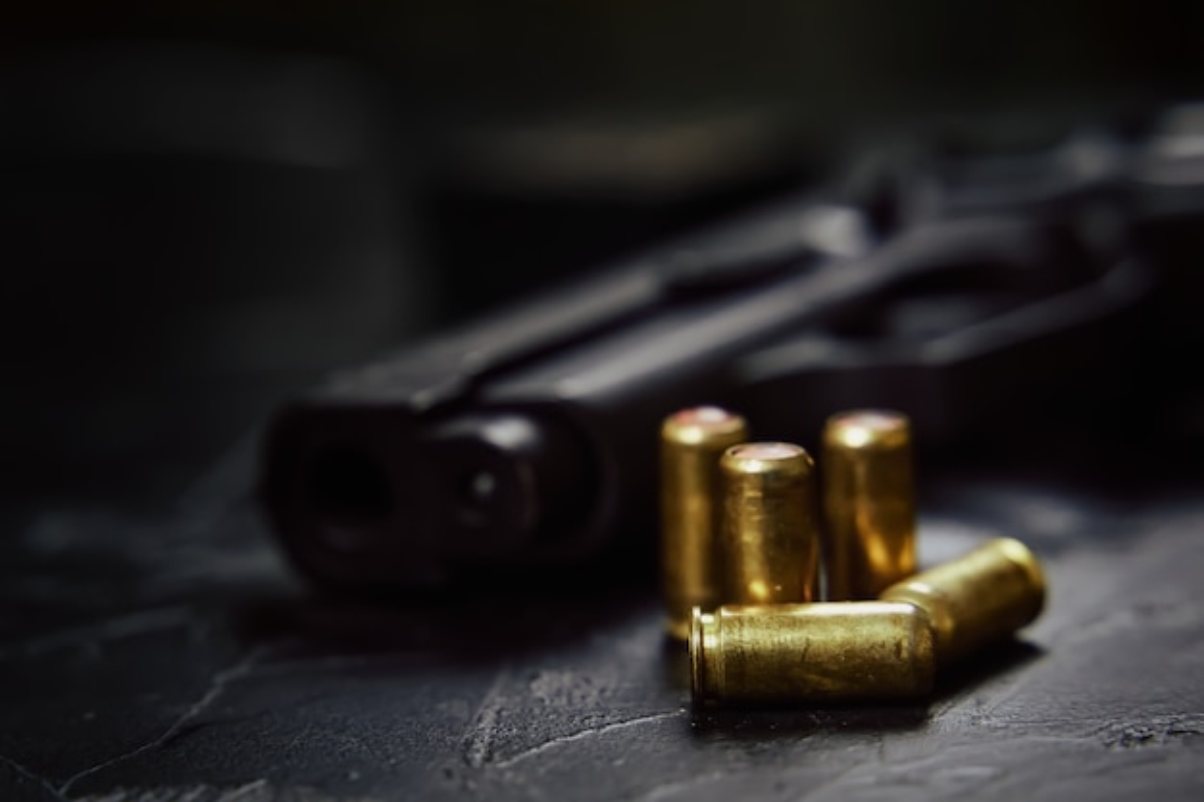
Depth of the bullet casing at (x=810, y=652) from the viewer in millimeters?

218mm

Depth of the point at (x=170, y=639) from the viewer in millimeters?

253mm

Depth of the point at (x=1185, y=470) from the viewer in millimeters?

303mm

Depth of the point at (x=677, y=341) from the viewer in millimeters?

277mm

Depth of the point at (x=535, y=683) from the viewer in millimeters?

233mm

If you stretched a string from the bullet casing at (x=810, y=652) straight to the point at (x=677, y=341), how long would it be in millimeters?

67mm

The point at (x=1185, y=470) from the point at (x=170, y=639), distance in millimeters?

133mm

